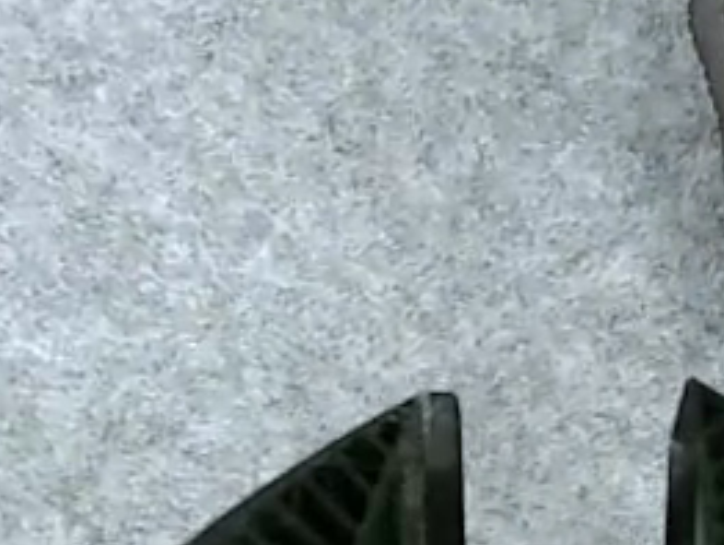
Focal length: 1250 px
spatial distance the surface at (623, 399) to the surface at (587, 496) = 0.8 inches
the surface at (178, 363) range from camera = 9.4 inches
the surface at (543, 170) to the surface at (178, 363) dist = 3.0 inches
